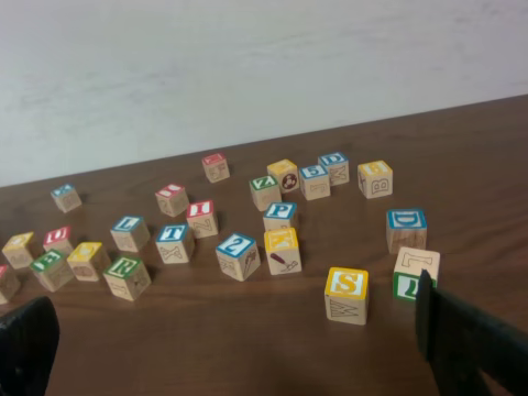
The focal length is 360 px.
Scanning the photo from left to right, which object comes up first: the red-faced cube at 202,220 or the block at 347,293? the red-faced cube
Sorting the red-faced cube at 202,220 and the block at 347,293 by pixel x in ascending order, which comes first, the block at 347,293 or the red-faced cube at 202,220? the red-faced cube
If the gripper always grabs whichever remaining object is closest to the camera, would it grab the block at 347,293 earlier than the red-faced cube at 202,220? yes
